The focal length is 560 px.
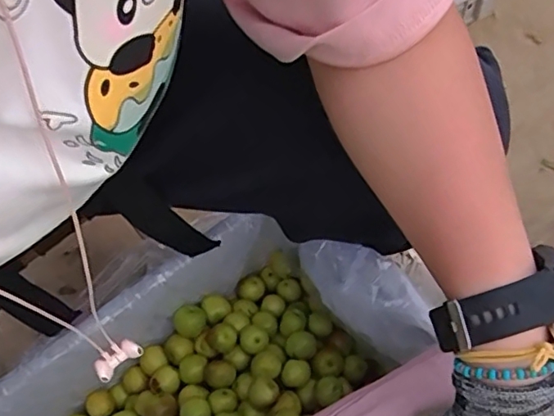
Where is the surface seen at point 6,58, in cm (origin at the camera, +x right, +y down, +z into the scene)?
(-9.2, -4.8, 21.0)

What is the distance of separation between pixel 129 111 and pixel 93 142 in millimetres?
20

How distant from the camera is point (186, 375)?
23.11 inches

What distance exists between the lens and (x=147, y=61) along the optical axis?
248mm

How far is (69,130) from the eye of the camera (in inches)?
9.36

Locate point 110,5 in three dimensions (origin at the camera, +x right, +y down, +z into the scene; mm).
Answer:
(-58, -70, 221)

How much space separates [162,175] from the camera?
427 millimetres

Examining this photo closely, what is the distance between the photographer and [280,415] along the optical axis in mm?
540

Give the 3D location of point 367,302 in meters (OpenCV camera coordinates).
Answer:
(0.087, 0.092, 0.516)

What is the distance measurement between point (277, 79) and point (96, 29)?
13.0 cm

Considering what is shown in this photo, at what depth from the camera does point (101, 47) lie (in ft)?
0.746

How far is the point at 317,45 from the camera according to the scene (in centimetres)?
27.8

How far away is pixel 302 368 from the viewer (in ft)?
1.870

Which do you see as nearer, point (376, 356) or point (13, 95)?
point (13, 95)

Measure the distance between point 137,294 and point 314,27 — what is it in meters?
0.358

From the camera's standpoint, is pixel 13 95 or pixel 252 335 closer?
pixel 13 95

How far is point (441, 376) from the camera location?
0.344 metres

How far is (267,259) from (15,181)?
0.450m

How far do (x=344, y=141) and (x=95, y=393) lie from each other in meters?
0.452

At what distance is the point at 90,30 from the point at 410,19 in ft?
0.437
